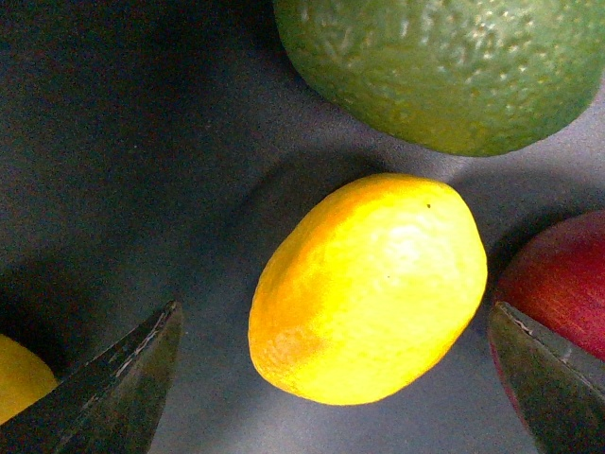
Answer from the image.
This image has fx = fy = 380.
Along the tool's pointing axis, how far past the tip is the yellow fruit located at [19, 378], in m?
Still 0.016 m.
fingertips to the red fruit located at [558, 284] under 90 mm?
yes
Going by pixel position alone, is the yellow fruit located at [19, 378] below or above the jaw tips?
The yellow fruit located at [19, 378] appears below the jaw tips in the 2D image.
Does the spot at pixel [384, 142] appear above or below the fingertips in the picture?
The spot at pixel [384, 142] appears above the fingertips in the picture.
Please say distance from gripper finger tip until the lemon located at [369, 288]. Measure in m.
Around 0.014 m to the lemon located at [369, 288].
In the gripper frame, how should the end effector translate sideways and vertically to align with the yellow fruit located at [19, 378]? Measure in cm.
You'd move 11.2 cm left and 4.6 cm down.
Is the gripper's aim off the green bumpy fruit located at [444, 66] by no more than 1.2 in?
no
